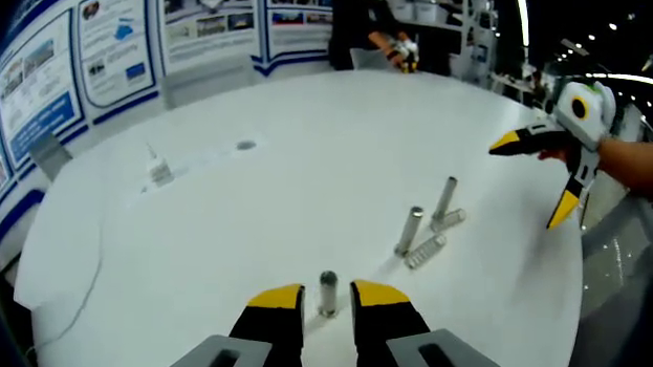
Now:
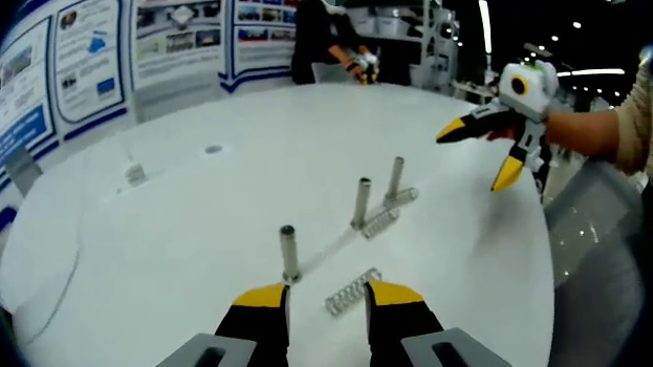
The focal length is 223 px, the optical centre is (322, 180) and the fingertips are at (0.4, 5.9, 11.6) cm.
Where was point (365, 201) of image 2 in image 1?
[414, 233]
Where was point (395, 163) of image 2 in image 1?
[447, 183]
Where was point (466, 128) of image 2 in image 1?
[520, 143]
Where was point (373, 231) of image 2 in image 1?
[418, 261]
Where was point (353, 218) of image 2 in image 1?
[398, 245]
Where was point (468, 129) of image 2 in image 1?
[521, 144]
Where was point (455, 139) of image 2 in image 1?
[507, 153]
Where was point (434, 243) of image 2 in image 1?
[479, 278]
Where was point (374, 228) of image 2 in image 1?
[419, 257]
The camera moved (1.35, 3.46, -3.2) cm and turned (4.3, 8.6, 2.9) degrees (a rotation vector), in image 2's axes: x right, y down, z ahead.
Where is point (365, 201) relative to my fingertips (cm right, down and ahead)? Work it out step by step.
Same point in image 1: (414, 233)
Lens distortion: small
Corrected for the turn = (414, 233) rotated by (-4.3, -8.6, -2.9) degrees = (381, 244)
Shift in y = 244 - 201 = 43 px
Pixels from centre = 244 - 180 = 64 px
Depth = (focal length · move down - pixels from centre · move ahead) / shift = (223 · 3.46 - 64 · (-3.2)) / 43 = (771.58 - (-204.8)) / 43 = 976.38 / 43 = 22.7 cm
Right of the camera = (x - centre x) · depth / focal length = (365 - 322) · 22.7 / 223 = 4.4 cm
Down from the camera = (y - centre y) · depth / focal length = (201 - 180) · 22.7 / 223 = 2.1 cm
Offset = (right, down, depth) - fingertips = (4.4, 2.1, 22.7) - (0.4, 5.9, 11.6) = (4.0, -3.8, 11.1) cm
Between the fingers? no
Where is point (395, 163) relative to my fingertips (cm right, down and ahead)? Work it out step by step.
Same point in image 1: (447, 183)
Lens distortion: large, but it mostly cancels out here
Corrected for the turn = (447, 183) rotated by (-4.3, -8.6, -2.9) degrees = (407, 194)
Shift in y = 194 - 163 = 31 px
Pixels from centre = 194 - 180 = 14 px
Depth = (focal length · move down - pixels from centre · move ahead) / shift = (223 · 3.46 - 14 · (-3.2)) / 31 = (771.58 - (-44.8)) / 31 = 816.38 / 31 = 26.3 cm
Right of the camera ≈ 9.1 cm
Down from the camera ≈ -2.1 cm
Offset = (right, down, depth) - fingertips = (9.1, -2.1, 26.3) - (0.4, 5.9, 11.6) = (8.7, -8.0, 14.7) cm
Between the fingers? no
